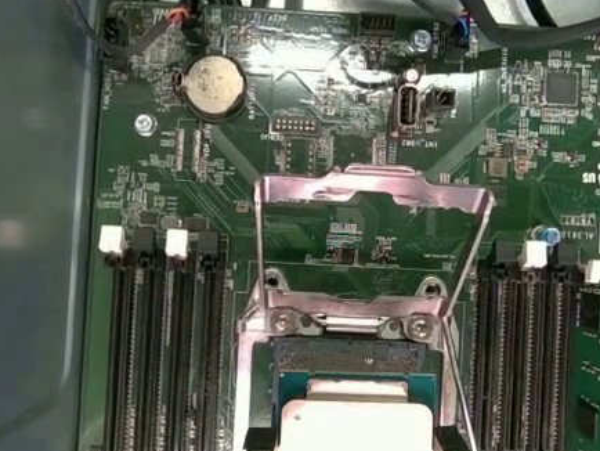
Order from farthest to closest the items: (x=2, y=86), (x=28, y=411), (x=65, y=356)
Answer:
(x=65, y=356) > (x=28, y=411) > (x=2, y=86)

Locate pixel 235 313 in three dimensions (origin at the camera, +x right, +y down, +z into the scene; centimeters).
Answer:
(-2.2, 3.0, 18.8)

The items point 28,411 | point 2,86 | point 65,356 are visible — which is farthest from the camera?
point 65,356

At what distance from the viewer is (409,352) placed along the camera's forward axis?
177 mm

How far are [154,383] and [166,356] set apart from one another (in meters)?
0.010

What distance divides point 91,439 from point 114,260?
62 millimetres

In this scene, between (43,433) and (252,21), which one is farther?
(252,21)

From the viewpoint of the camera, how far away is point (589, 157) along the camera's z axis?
191 mm

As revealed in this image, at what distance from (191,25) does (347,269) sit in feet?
0.315

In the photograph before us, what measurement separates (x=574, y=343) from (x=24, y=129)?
181 millimetres

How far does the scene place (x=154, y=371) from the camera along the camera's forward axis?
0.187 meters

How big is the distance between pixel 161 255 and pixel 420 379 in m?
0.091

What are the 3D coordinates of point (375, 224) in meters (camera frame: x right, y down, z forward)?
(0.026, 0.000, 0.190)

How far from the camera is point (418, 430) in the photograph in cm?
14.8

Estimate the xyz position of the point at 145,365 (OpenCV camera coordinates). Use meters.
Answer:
(-0.052, 0.047, 0.187)

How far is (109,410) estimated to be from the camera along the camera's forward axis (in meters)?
0.186

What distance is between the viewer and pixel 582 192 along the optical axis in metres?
0.190

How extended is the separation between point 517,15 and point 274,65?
0.096m

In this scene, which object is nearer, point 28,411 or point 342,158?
point 28,411

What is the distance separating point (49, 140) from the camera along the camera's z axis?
16.3cm

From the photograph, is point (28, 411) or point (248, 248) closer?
point (28, 411)

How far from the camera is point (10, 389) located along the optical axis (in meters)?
0.149

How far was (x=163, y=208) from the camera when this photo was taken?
191 mm
